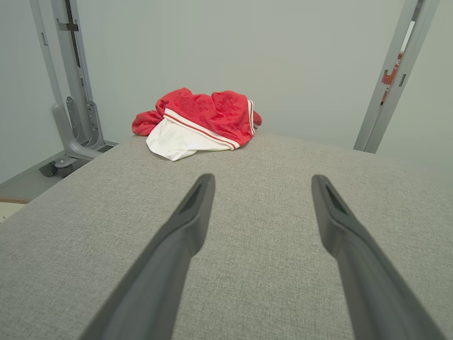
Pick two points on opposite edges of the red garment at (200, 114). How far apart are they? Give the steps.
Physical size ≈ 22.2 cm
Edges: (156, 109), (261, 123)
Size in pixels = √((261 - 156)² + (123 - 109)²) = 106 px
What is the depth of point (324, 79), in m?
0.708
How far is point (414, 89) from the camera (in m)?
0.677
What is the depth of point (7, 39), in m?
0.595
